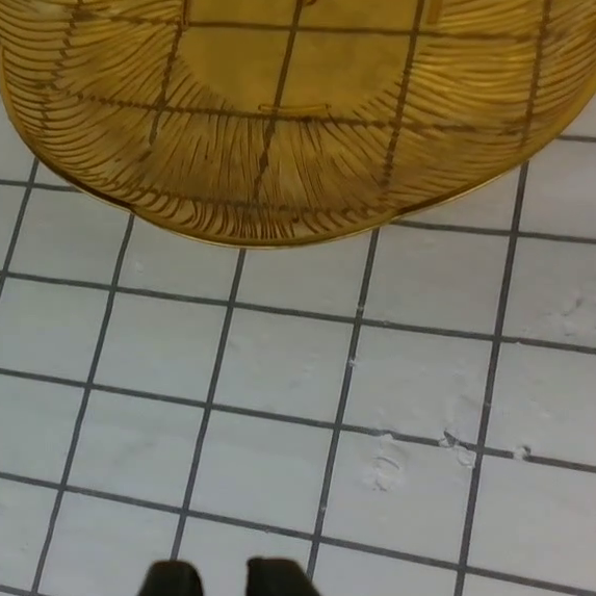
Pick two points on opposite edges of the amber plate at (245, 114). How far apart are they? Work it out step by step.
Real size ≈ 19.8 cm
Edge pixels: (11, 120), (571, 120)
Size in pixels = 571 - 11 = 560 px
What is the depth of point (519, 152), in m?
0.316
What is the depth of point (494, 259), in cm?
33.9
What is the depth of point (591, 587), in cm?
30.2
